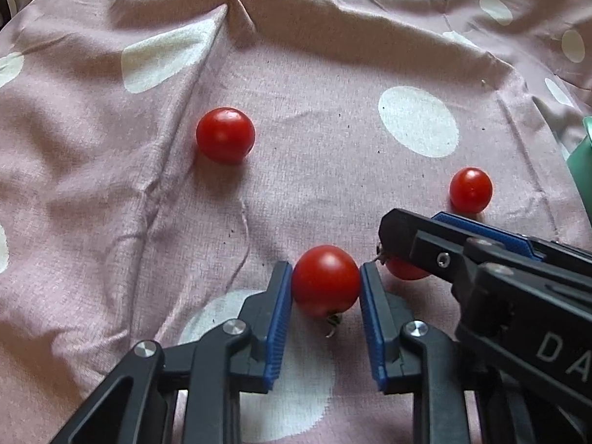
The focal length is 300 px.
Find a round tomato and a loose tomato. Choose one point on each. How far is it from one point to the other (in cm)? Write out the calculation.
Round tomato: at (325, 280), depth ≈ 10.7 cm
Loose tomato: at (225, 135), depth ≈ 13.4 cm
Offset across the image ≈ 7.7 cm
Depth offset = 13.4 - 10.7 = 2.7 cm
Distance = sqrt(offset across the image^2 + depth offset^2) = sqrt(7.7^2 + 2.7^2) = 8.2 cm
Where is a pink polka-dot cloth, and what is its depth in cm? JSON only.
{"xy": [329, 97], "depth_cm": 19.3}
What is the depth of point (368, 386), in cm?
11.2
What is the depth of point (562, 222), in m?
0.167
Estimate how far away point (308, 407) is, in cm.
10.0
